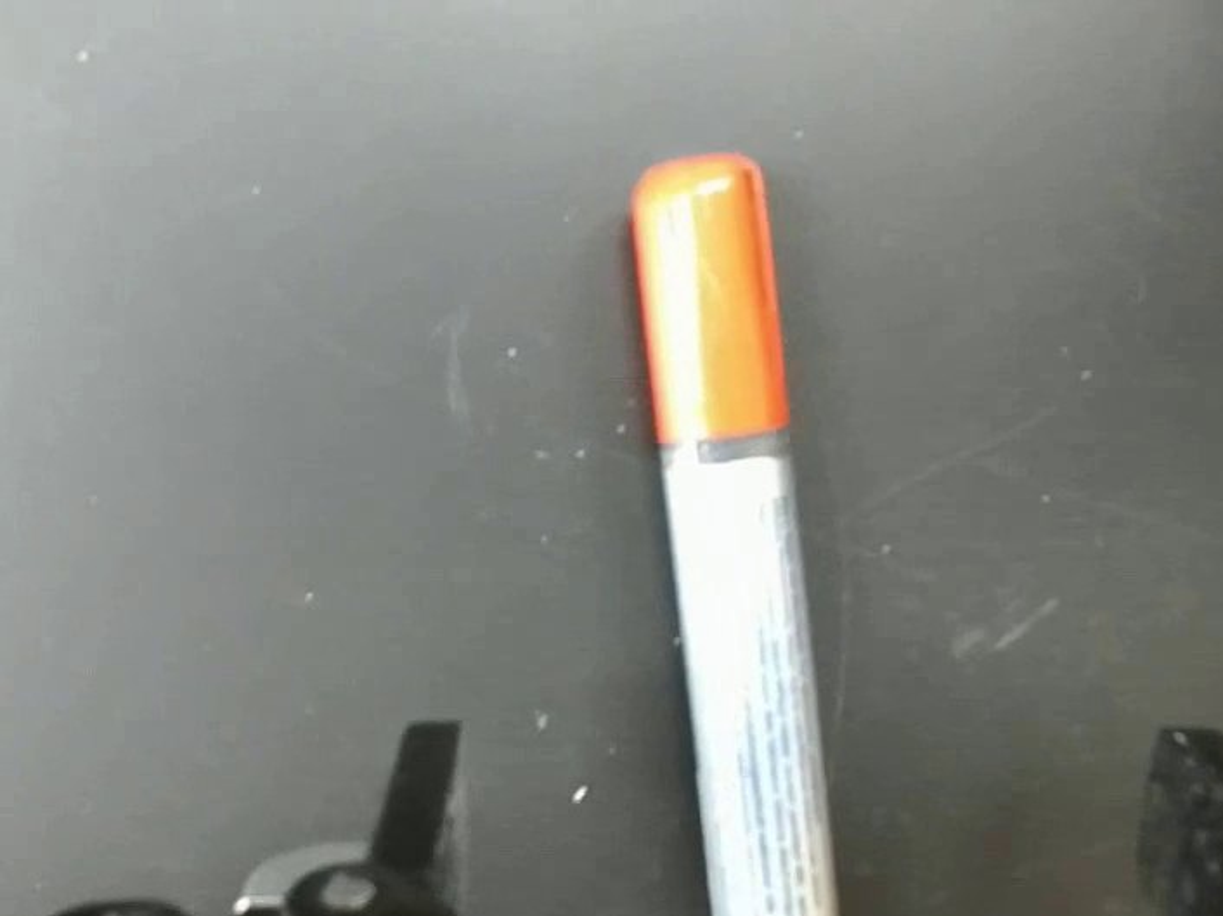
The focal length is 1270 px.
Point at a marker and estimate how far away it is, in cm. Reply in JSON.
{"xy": [695, 201], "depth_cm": 17.2}
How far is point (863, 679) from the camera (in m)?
0.200
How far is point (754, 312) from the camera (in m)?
0.176
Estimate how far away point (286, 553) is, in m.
0.191
